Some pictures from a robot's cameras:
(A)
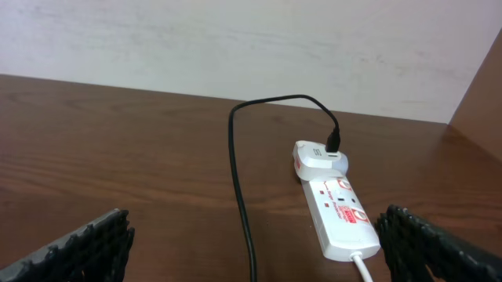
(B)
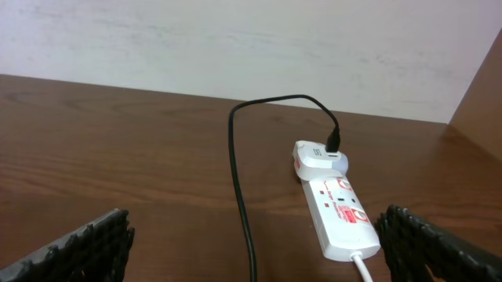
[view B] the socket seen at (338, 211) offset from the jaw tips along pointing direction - 16.6 cm
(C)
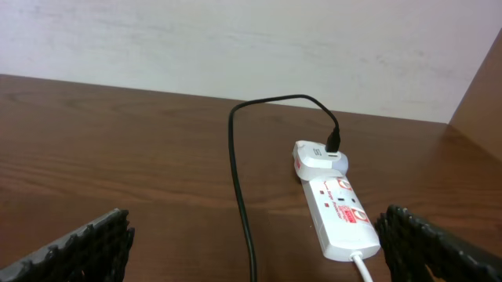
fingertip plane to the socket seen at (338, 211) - 16.6 cm
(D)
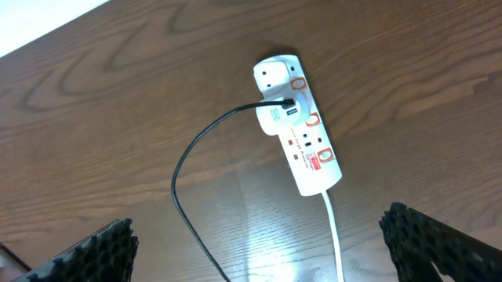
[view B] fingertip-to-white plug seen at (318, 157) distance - 26.5 cm
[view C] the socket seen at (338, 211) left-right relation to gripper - right
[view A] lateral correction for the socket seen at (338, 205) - right
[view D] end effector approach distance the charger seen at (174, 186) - 28.4 cm
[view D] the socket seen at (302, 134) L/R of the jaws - right
